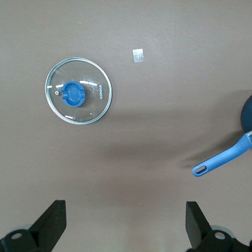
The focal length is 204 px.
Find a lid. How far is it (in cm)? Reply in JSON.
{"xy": [78, 91], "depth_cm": 48.3}
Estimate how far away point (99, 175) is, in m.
0.588
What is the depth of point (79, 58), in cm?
50.8
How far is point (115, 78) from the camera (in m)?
0.522
